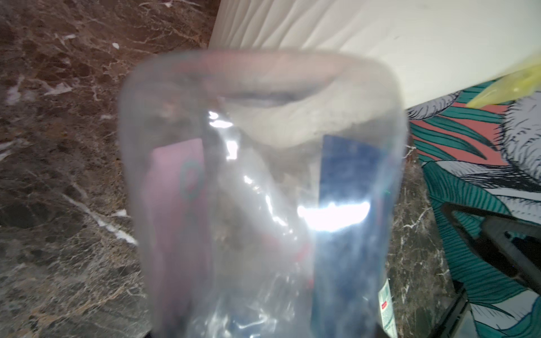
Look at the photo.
How far away does the surface at [79, 318] sit from the point where this was shot?
=> Roughly 15.9 cm from the viewpoint.
How far away does the surface at [385, 241] sit from the point where this was shot?
=> Roughly 39.2 cm from the viewpoint.
How far away does the surface at [481, 305] sit from the point where this was shot?
=> Roughly 55.1 cm from the viewpoint.
How far away does the surface at [221, 306] sit from the point where this was shot?
=> Roughly 19.4 cm from the viewpoint.
How far away does the surface at [84, 52] sit from the point where this was shot?
=> Roughly 19.8 cm from the viewpoint.
How far away does the surface at [399, 35] sit from the point where this was shot?
=> Roughly 10.9 cm from the viewpoint.
